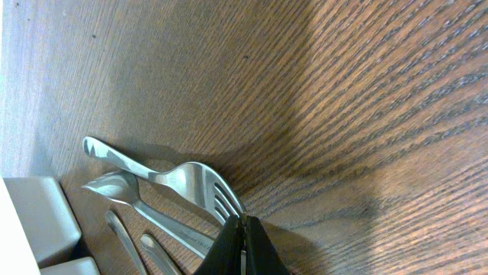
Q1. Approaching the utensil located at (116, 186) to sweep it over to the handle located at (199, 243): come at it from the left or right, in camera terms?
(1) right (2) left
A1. (2)

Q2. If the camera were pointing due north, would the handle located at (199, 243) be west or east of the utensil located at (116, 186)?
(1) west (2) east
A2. (2)

